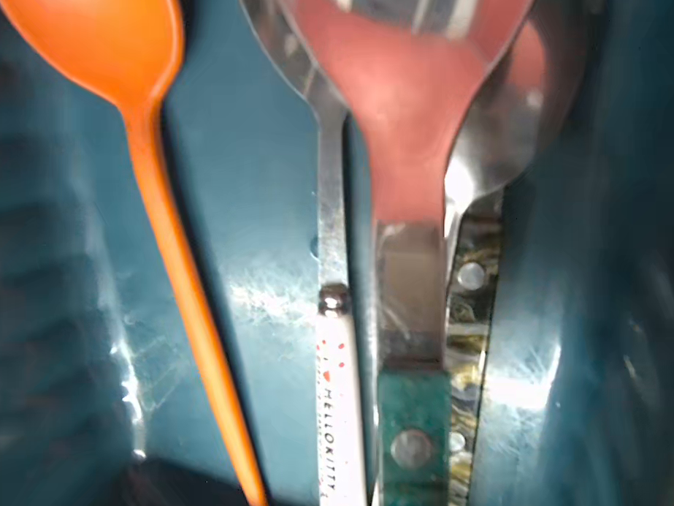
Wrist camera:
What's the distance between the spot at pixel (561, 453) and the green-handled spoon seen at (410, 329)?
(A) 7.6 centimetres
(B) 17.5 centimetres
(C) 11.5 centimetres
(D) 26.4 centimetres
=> A
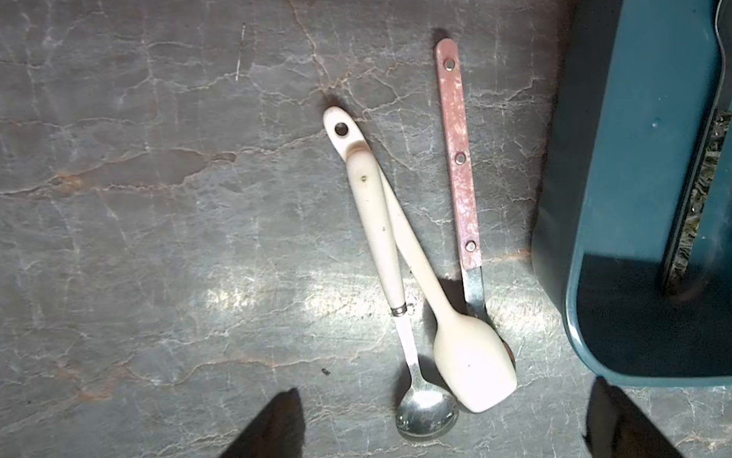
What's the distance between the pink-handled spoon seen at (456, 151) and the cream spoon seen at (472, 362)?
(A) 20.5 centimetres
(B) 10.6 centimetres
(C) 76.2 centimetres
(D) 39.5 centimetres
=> B
